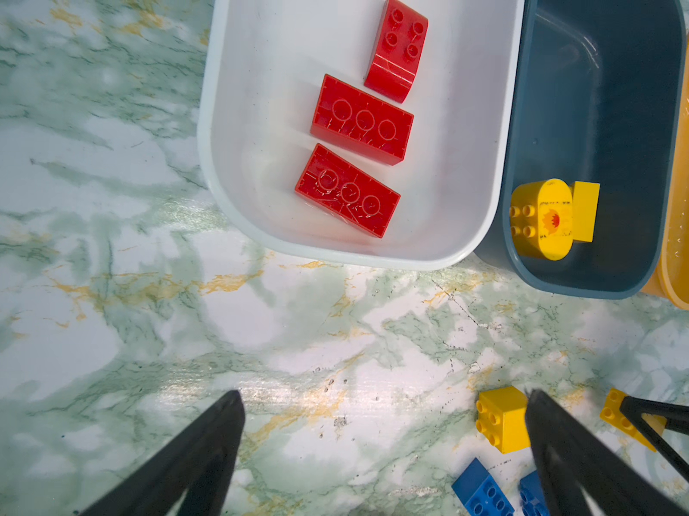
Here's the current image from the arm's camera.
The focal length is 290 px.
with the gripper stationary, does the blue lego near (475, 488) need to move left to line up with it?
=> yes
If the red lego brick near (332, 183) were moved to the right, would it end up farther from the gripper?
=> no
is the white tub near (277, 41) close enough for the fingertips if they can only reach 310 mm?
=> yes
